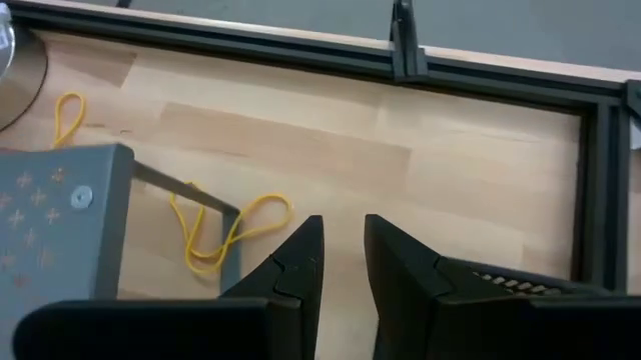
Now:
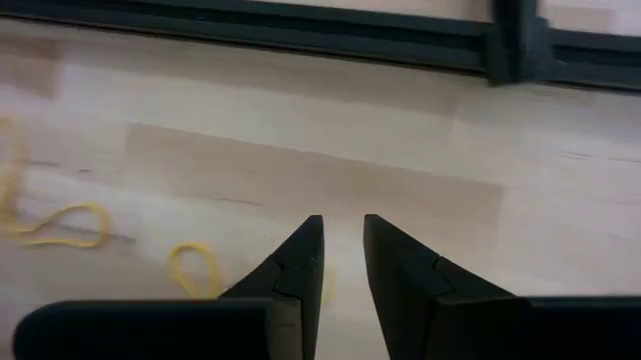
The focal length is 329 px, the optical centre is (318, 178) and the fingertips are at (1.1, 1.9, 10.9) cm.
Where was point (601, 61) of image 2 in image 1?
[454, 73]
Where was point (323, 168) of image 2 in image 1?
[295, 134]
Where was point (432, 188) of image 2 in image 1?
[365, 148]
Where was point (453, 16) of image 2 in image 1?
[372, 46]
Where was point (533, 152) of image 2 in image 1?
[428, 128]
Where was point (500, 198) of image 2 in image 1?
[409, 156]
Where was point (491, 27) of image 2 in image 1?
[395, 52]
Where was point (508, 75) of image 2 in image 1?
[404, 75]
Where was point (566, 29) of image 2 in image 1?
[434, 56]
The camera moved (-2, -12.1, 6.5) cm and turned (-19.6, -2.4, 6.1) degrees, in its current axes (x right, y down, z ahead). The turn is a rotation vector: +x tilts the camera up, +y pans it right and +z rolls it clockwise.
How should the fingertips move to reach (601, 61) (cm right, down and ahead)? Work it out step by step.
Same point in image 1: (454, 73)
Lens distortion: small
Without the rotation = (454, 73) rotated by (19.6, 2.4, -6.1) degrees = (480, -96)
Disparity in y = -96 - 61 = -157 px
Pixels from centre = -96 - 178 = -274 px
Depth = (focal length * move down - pixels from centre * move ahead) / disparity = (329 * (-12.1) - (-274) * 6.5) / (-157) = (-3980.9 - (-1781)) / (-157) = -2199.9 / (-157) = 14.0 cm
Right of the camera: about 12.2 cm
Down from the camera: about -5.0 cm
From the fingertips = (right, down, depth) - fingertips = (12.2, -5.0, 14.0) - (1.1, 1.9, 10.9) = (11.1, -6.9, 3.1) cm
Would the fingertips close on that exact spot? no
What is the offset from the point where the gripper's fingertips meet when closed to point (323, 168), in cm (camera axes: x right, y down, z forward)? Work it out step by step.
Same point in image 1: (295, 134)
Lens distortion: small
Without the rotation = (295, 134) rotated by (19.6, 2.4, -6.1) degrees = (296, 12)
Disparity in y = 12 - 168 = -156 px
Pixels from centre = 12 - 178 = -166 px
Depth = (focal length * move down - pixels from centre * move ahead) / disparity = (329 * (-12.1) - (-166) * 6.5) / (-156) = (-3980.9 - (-1079)) / (-156) = -2901.9 / (-156) = 18.6 cm
Right of the camera = (x - centre x) * depth / focal length = (323 - 318) * 18.6 / 329 = 0.3 cm
Down from the camera = (y - centre y) * depth / focal length = (168 - 178) * 18.6 / 329 = -0.6 cm
From the fingertips = (right, down, depth) - fingertips = (0.3, -0.6, 18.6) - (1.1, 1.9, 10.9) = (-0.8, -2.5, 7.7) cm
Would the fingertips close on that exact spot? no
